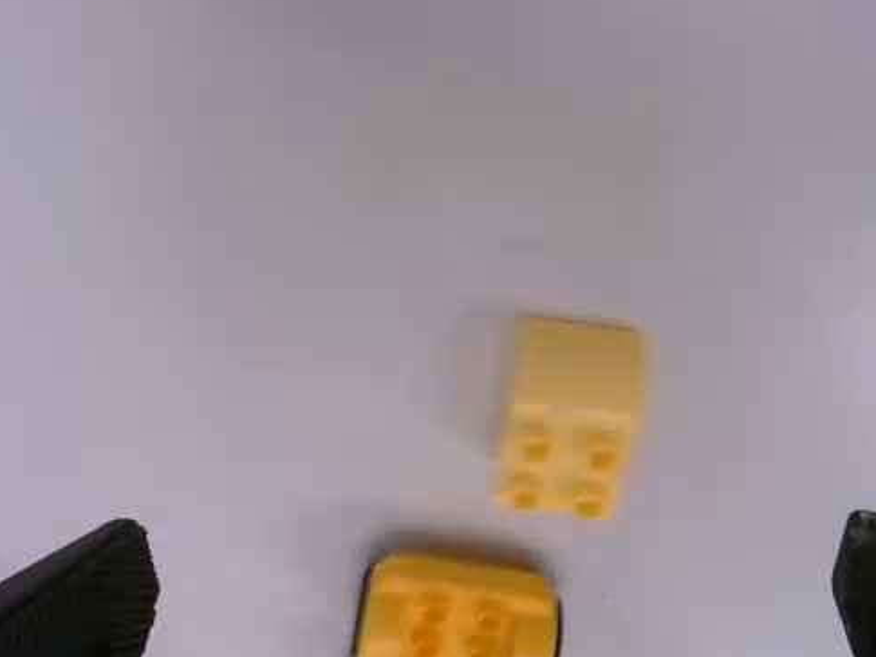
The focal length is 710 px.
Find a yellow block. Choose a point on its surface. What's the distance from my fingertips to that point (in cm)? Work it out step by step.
Where the fingertips would meet: at (493, 556), depth ≈ 9.5 cm
Yellow block: at (575, 414), depth ≈ 16.7 cm
Ahead = object depth − fingertip depth = 16.7 − 9.5 = 7.2 cm
Right of the fingertips ≈ 2.0 cm
Down from the fingertips ≈ -0.7 cm
Straight-line distance = √(ahead² + right² + down²) = √(7.2² + 2.0² + (-0.7)²) = 7.5 cm
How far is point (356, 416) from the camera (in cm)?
19.3
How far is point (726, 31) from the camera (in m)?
0.146
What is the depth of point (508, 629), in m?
0.201
